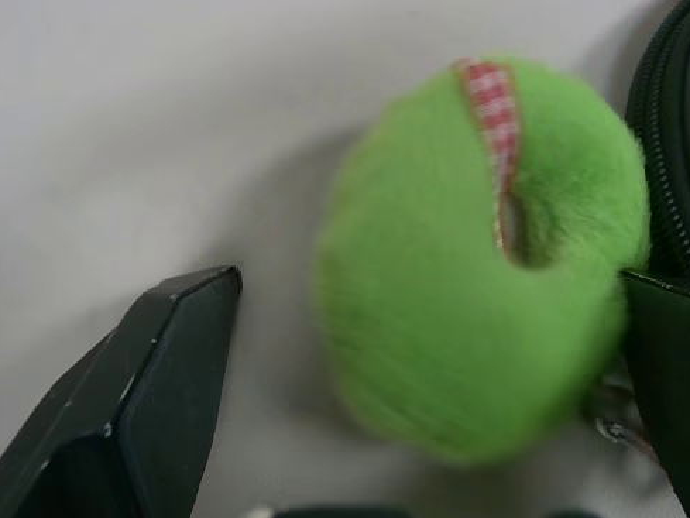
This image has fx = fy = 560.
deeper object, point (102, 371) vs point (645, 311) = point (645, 311)
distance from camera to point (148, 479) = 65 mm
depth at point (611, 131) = 95 mm
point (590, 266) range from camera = 91 mm
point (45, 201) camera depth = 111 mm
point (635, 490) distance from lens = 97 mm
